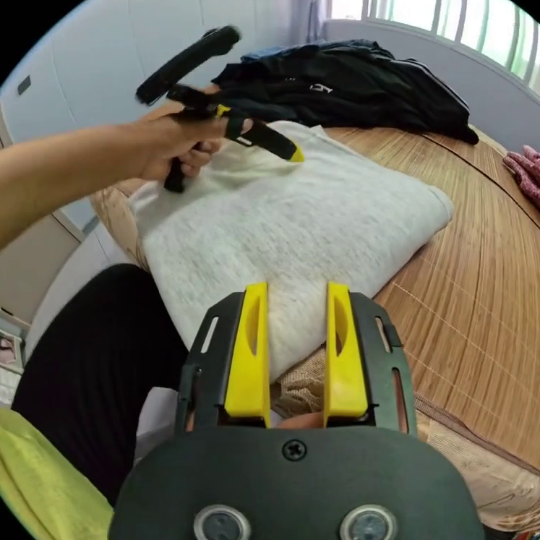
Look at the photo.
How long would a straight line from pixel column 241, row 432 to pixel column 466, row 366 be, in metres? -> 0.297 m
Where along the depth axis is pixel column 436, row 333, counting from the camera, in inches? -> 7.4 in
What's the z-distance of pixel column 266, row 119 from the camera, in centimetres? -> 53.5 cm
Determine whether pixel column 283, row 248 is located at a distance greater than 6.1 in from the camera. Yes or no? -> Yes
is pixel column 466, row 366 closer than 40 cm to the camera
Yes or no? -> Yes
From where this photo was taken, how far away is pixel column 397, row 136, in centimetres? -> 48.2 cm
